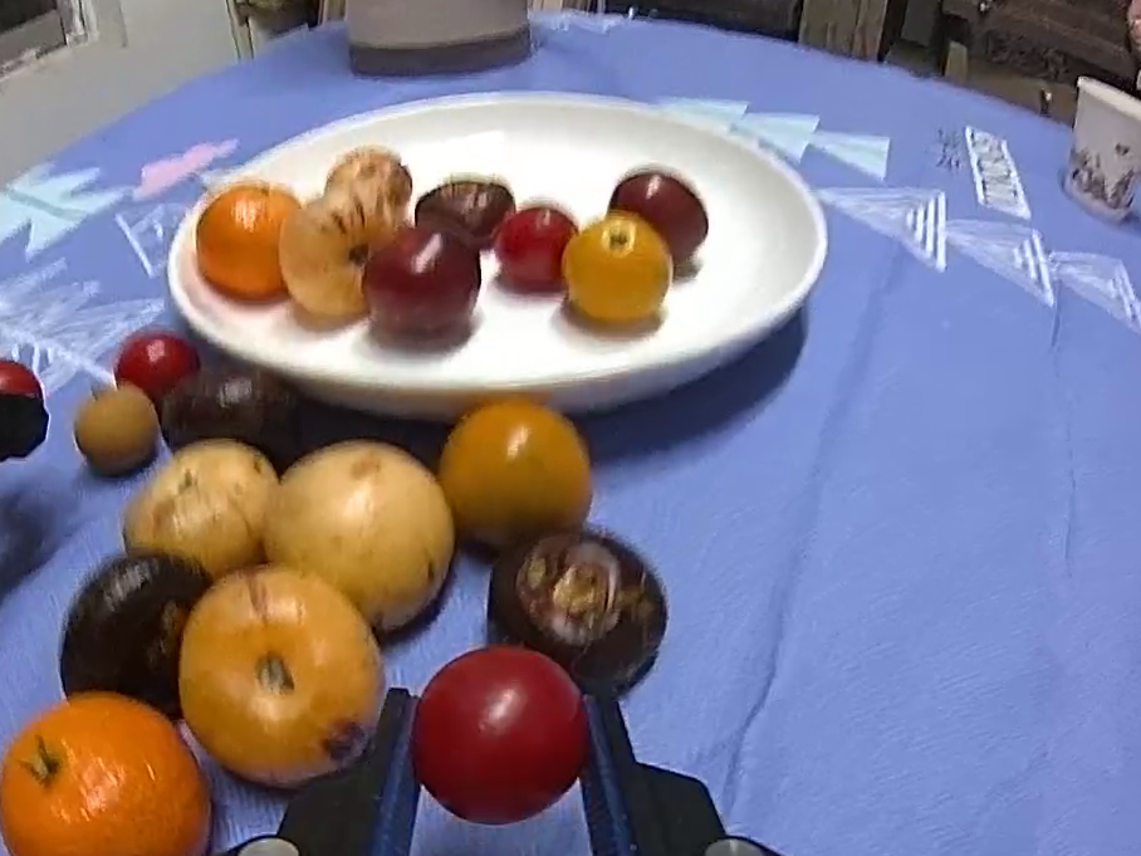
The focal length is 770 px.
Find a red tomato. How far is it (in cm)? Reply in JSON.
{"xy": [498, 730], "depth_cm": 10.7}
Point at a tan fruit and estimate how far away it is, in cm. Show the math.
Pixel: (358, 515)
Endpoints: (285, 474), (446, 576)
Size in the image = sqrt((446 - 285)^2 + (576 - 474)^2) = 191 px
Actual size: about 4.6 cm
Distance from the camera = focal length * actual size / size in the image = 770 * 4.6 / 191 = 18.5 cm
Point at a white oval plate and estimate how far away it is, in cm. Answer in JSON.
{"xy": [554, 146], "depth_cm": 36.5}
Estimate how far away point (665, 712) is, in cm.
17.1
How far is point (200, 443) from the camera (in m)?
0.21
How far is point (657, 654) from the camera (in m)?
0.18
